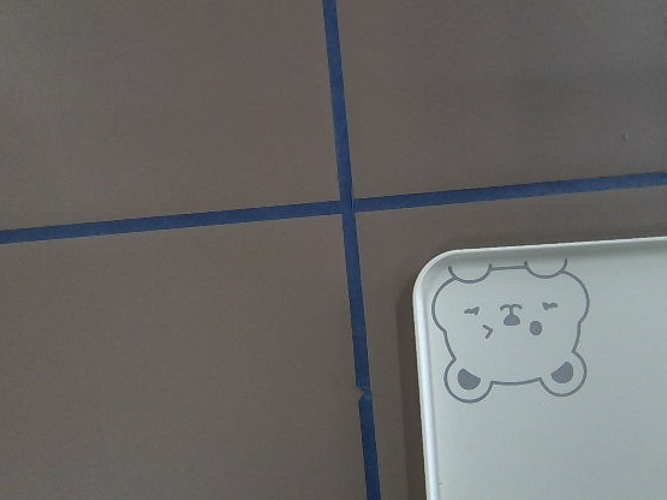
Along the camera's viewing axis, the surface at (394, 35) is 412mm out.
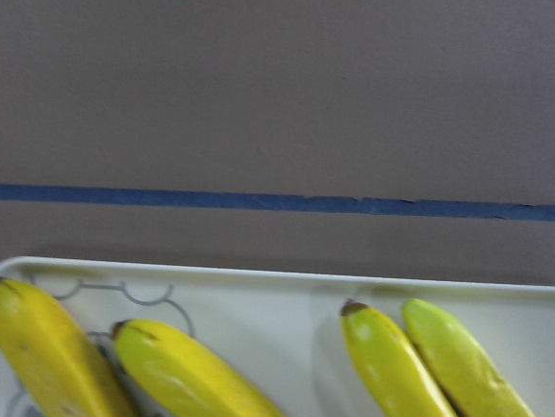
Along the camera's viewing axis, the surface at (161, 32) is 291mm out.
